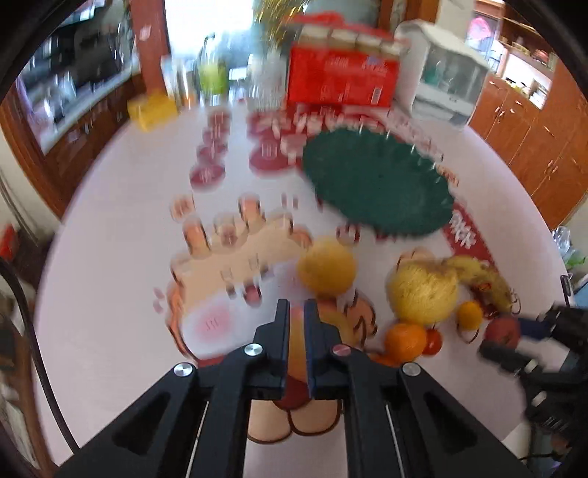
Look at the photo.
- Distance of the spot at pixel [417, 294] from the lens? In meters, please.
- Close to 0.173 m.
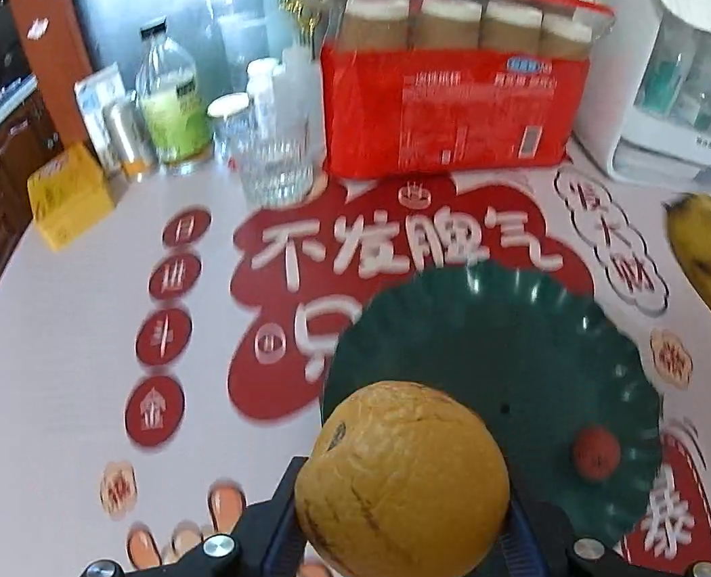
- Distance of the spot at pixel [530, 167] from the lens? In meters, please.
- Close to 0.451 m.
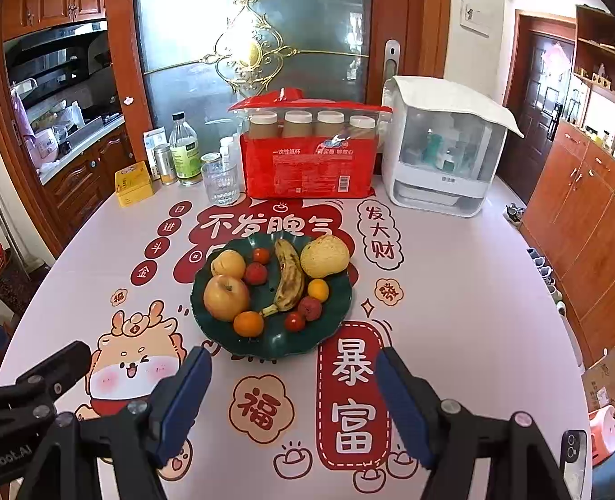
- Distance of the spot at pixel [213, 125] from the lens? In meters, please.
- Close to 0.668 m.
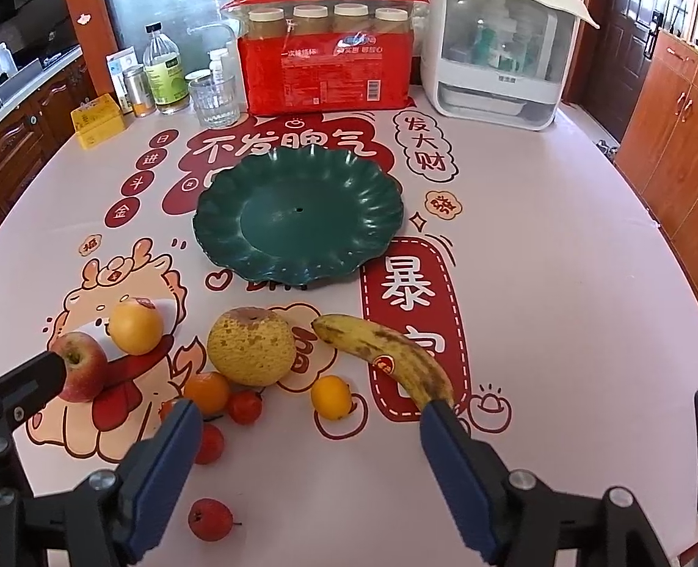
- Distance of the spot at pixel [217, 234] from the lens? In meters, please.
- Close to 0.392 m.
